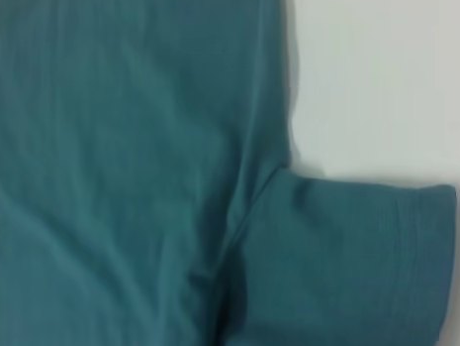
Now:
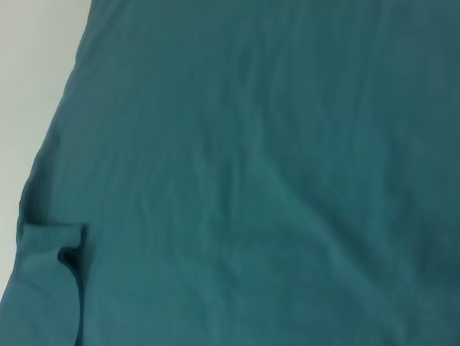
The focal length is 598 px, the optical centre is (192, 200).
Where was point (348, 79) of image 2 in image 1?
[45, 86]
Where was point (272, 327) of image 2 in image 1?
[15, 336]
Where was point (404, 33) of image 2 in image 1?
[79, 35]
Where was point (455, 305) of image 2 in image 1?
[142, 266]
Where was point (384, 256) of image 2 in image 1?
[90, 239]
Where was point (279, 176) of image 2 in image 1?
[4, 191]
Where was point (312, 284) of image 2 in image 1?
[41, 283]
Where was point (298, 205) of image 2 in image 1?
[22, 213]
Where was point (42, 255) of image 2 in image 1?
out of view
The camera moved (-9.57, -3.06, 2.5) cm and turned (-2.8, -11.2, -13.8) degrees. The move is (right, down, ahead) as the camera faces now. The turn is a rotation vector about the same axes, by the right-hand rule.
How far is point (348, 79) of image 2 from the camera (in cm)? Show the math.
Match in image 1: (45, 86)
Lens distortion: small
Without the rotation = (45, 86) rotated by (2.8, 11.2, 13.8) degrees = (197, 41)
Shift in x = 197 - 348 = -151 px
Pixels from centre = 197 - 192 = 5 px
Depth = (focal length × move right - pixels from centre × move ahead) / shift = (598 × (-9.57) - 5 × 2.5) / (-151) = (-5722.86 - 12.5) / (-151) = -5735.36 / (-151) = 38.0 cm
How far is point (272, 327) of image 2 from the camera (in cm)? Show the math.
Match in image 1: (15, 336)
Lens distortion: small
Without the rotation = (15, 336) rotated by (2.8, 11.2, 13.8) degrees = (114, 271)
Shift in x = 114 - 272 = -158 px
Pixels from centre = 114 - 192 = -78 px
Depth = (focal length × move right - pixels from centre × move ahead) / shift = (598 × (-9.57) - (-78) × 2.5) / (-158) = (-5722.86 - (-195)) / (-158) = -5527.86 / (-158) = 35.0 cm
